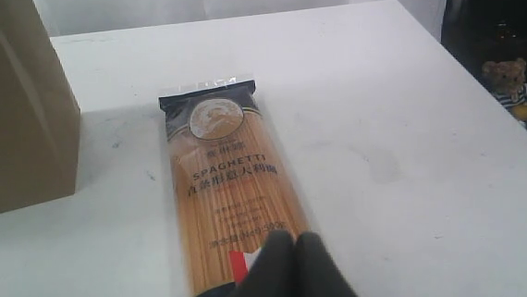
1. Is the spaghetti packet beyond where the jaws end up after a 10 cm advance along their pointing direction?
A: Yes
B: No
A
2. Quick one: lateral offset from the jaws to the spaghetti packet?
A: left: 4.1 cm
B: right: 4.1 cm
A
